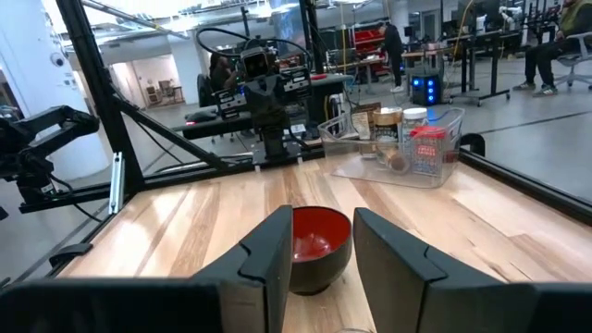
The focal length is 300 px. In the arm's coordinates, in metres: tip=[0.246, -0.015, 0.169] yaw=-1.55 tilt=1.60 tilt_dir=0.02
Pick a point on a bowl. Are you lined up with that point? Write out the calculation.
Bowl: at (315, 263)
Going straight down, the gripper lands: below the picture
Gap right in the picture ≈ -0.012 m
Gap up in the picture ≈ 0.144 m
Picture right, in the arm's axes = (cos(yaw), sin(yaw)) = (cos(-1.55), sin(-1.55)) = (0.021, -1.000)
Picture up, in the arm's axes = (-sin(yaw), cos(yaw)) = (1.000, 0.021)
Move = gap right * picture right + gap up * picture up = -0.012 * (0.021, -1.000) + 0.144 * (1.000, 0.021) = (0.144, 0.015) m
New position = tip + move = (0.246, -0.015) + (0.144, 0.015) = (0.390, 0.000) m
Length of the move = sqrt(0.144^2 + 0.015^2) = 0.145 m
Lined up (within 0.02 m)? 0.145 >= 0.02, so no
